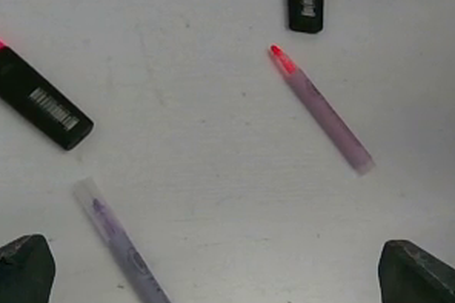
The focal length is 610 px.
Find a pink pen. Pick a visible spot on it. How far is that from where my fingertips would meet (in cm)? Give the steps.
Where the fingertips would meet: pixel (212, 252), depth: about 14.9 cm
Pink pen: pixel (343, 139), depth: about 38.3 cm
Ahead = object depth - fingertip depth = 38.3 - 14.9 = 23.4 cm
Right of the fingertips: about 7.5 cm
Down from the fingertips: about -4.5 cm
Distance = sqrt(ahead^2 + right^2 + down^2) = sqrt(23.4^2 + 7.5^2 + (-4.5)^2) = 25.0 cm
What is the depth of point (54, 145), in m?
0.36
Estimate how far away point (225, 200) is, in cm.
36.1
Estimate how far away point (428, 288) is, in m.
0.11
